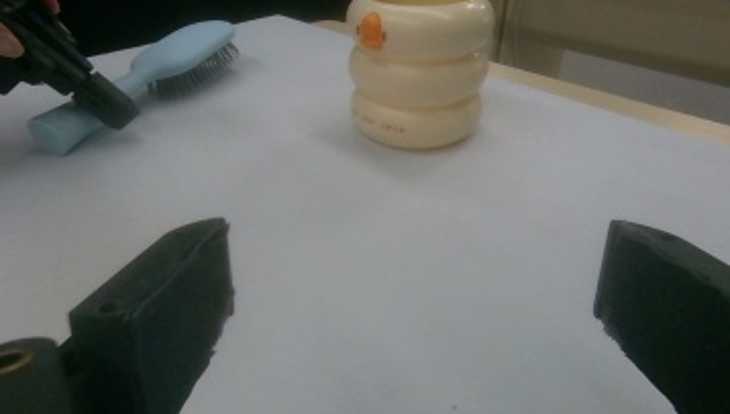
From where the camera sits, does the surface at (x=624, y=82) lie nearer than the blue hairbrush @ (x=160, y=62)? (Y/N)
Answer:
N.
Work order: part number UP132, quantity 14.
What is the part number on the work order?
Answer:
The part number is UP132.
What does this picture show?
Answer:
A robot gripper's dark jaws are over a white surface with a cream ringed container and a light blue hairbrush, which another dark gripper is touching.
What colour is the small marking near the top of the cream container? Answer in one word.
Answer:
Orange
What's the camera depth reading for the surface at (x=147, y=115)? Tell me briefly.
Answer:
In this image, the depth of the surface at (x=147, y=115) is roughly 0.390 meters.
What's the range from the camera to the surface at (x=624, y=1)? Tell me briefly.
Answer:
The z-distance from the camera to the surface at (x=624, y=1) is 1.427 meters.
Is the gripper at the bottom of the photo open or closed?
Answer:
The gripper is open.
